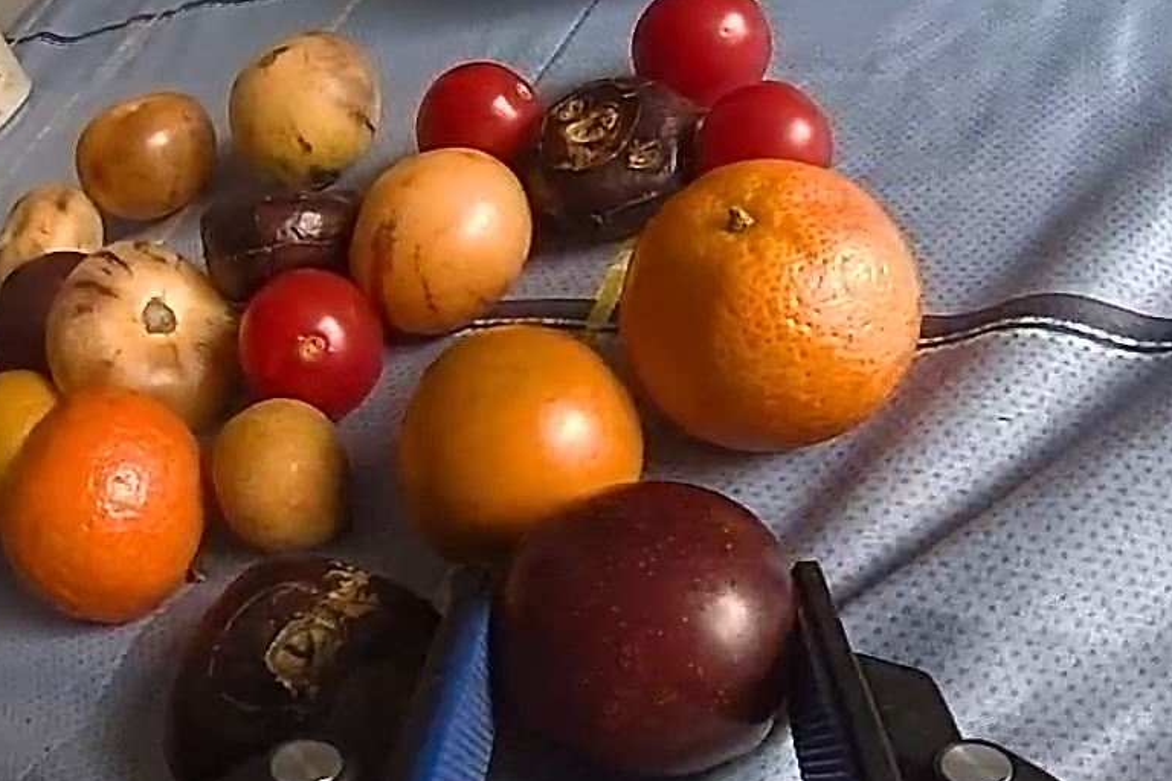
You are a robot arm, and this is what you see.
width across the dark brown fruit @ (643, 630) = 3.6 centimetres
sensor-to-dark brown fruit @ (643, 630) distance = 10.7 centimetres
